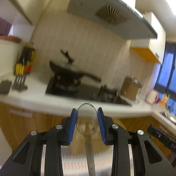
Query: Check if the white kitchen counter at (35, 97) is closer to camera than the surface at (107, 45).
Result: Yes
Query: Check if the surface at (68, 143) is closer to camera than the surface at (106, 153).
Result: Yes
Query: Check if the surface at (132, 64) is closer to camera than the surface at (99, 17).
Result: No
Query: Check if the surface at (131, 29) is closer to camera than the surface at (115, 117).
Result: No
